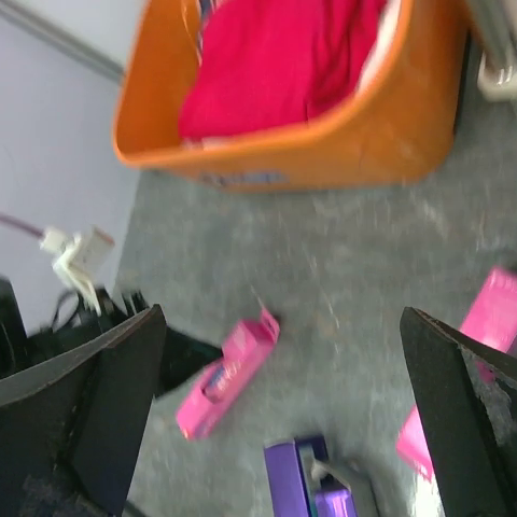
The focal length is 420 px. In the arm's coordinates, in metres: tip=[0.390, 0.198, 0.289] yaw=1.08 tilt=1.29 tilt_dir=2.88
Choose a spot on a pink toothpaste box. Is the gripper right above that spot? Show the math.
Pink toothpaste box: pixel (248, 347)
Spot straight below the gripper: (486, 368)
Error right in the picture ~ -0.243 m
Error up in the picture ~ 0.036 m
Picture right, in the arm's axes = (cos(yaw), sin(yaw)) = (cos(1.08), sin(1.08)) = (0.471, 0.882)
Picture up, in the arm's axes = (-sin(yaw), cos(yaw)) = (-0.882, 0.471)
Move = error right * picture right + error up * picture up = -0.243 * (0.471, 0.882) + 0.036 * (-0.882, 0.471) = (-0.146, -0.197) m
New position = tip + move = (0.390, 0.198) + (-0.146, -0.197) = (0.244, 0.001) m
Distance to move = sqrt((-0.146)**2 + (-0.197)**2) = 0.245 m
Lined up (within 0.02 m)? 0.245 >= 0.02, so no
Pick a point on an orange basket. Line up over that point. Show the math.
Orange basket: pixel (389, 135)
Spot straight below the gripper: (486, 368)
Error right in the picture ~ -0.016 m
Error up in the picture ~ 0.170 m
Picture right, in the arm's axes = (cos(yaw), sin(yaw)) = (cos(1.08), sin(1.08)) = (0.471, 0.882)
Picture up, in the arm's axes = (-sin(yaw), cos(yaw)) = (-0.882, 0.471)
Move = error right * picture right + error up * picture up = -0.016 * (0.471, 0.882) + 0.170 * (-0.882, 0.471) = (-0.157, 0.066) m
New position = tip + move = (0.390, 0.198) + (-0.157, 0.066) = (0.233, 0.264) m
Distance to move = sqrt((-0.157)**2 + 0.066**2) = 0.170 m
Lined up before the move (within 0.02 m)? 0.170 >= 0.02, so no
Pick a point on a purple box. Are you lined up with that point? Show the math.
Purple box: pixel (291, 458)
Spot straight below the gripper: (486, 368)
Error right in the picture ~ -0.173 m
Error up in the picture ~ -0.074 m
Picture right, in the arm's axes = (cos(yaw), sin(yaw)) = (cos(1.08), sin(1.08)) = (0.471, 0.882)
Picture up, in the arm's axes = (-sin(yaw), cos(yaw)) = (-0.882, 0.471)
Move = error right * picture right + error up * picture up = -0.173 * (0.471, 0.882) + (-0.074) * (-0.882, 0.471) = (-0.016, -0.187) m
New position = tip + move = (0.390, 0.198) + (-0.016, -0.187) = (0.374, 0.011) m
Distance to move = sqrt((-0.016)**2 + (-0.187)**2) = 0.188 m
Lined up (within 0.02 m)? 0.188 >= 0.02, so no
